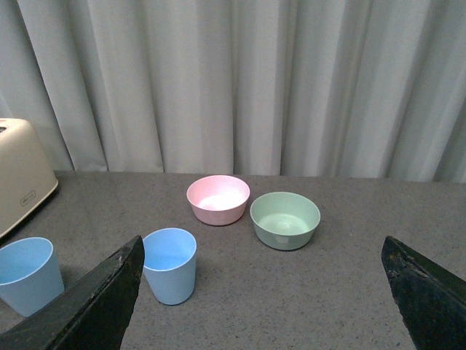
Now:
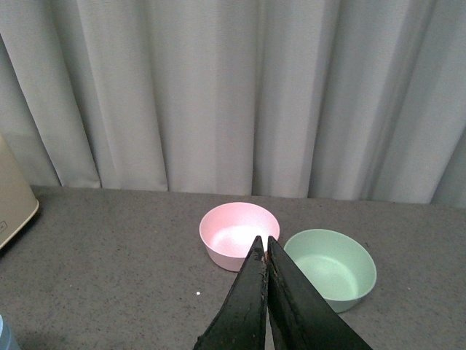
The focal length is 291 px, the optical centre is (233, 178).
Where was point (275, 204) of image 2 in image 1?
[252, 180]
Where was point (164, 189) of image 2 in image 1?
[161, 171]
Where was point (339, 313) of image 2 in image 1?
[293, 250]
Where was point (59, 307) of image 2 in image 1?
[78, 250]
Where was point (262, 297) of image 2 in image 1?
on the gripper
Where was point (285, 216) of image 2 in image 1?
[259, 188]
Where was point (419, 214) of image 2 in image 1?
[370, 185]
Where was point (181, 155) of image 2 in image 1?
[174, 141]
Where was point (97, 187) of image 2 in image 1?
[105, 170]
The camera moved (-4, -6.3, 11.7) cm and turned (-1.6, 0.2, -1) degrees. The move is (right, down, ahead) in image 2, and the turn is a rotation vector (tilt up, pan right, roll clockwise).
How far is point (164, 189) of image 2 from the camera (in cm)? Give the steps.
Same point in image 1: (161, 171)
Lens distortion: small
Without the rotation = (161, 171) rotated by (1.6, -0.2, 1) degrees = (160, 162)
Parallax in y = 162 − 189 = -27 px
Pixels from centre = 162 − 178 = -16 px
Depth = (focal length × move down − pixels from centre × move ahead) ÷ parallax = (291 × (-6.3) − (-16) × 11.7) ÷ (-27) = (-1833.3 − (-187.2)) ÷ (-27) = -1646.1 ÷ (-27) = 61.0 cm
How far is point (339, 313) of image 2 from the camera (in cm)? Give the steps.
Same point in image 1: (293, 250)
Lens distortion: small
Without the rotation = (293, 250) rotated by (1.6, -0.2, 1) degrees = (290, 242)
Parallax in y = 242 − 313 = -71 px
Pixels from centre = 242 − 178 = 64 px
Depth = (focal length × move down − pixels from centre × move ahead) ÷ parallax = (291 × (-6.3) − 64 × 11.7) ÷ (-71) = (-1833.3 − 748.8) ÷ (-71) = -2582.1 ÷ (-71) = 36.4 cm
